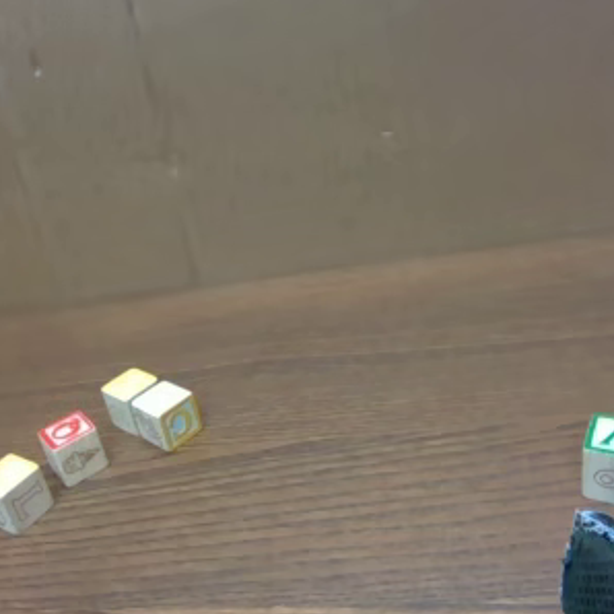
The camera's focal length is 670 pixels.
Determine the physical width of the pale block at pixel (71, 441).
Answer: approximately 3.3 centimeters
